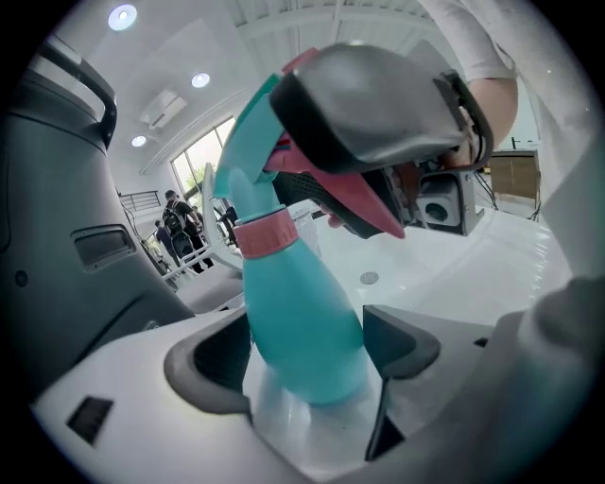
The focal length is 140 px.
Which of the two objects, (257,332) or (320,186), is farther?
(320,186)

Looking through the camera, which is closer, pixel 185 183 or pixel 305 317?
pixel 305 317

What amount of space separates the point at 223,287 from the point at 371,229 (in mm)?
557

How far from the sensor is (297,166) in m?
0.071

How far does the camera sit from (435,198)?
91 mm

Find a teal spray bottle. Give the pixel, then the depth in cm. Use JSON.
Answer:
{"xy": [297, 302], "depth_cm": 6.1}

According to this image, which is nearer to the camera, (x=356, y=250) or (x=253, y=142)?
(x=253, y=142)

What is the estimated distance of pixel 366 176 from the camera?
112 millimetres

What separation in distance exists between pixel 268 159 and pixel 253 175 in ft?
0.046

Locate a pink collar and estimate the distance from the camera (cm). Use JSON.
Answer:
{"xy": [265, 234], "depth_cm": 6.6}

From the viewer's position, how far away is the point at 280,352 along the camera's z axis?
65 mm

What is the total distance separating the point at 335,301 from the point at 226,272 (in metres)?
0.611

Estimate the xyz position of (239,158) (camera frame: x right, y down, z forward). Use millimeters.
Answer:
(-39, -48, 74)

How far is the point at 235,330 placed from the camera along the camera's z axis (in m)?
0.062

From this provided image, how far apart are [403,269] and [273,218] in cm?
46.9

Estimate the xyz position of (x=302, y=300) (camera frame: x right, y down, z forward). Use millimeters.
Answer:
(-1, 28, 61)

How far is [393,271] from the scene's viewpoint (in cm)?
40.3

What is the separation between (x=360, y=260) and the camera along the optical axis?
514mm

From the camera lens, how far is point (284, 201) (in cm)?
9.9
